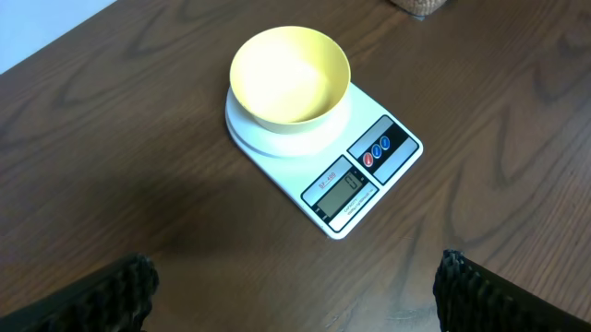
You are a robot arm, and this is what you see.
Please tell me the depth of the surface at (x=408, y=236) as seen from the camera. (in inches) 12.5 in
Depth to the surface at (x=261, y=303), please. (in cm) 29.3 cm
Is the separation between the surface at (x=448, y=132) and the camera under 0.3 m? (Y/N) N
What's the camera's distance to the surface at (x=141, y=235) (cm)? 31.8 cm
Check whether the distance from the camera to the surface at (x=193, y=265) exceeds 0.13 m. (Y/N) Y
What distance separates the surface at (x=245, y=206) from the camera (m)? 0.330 m
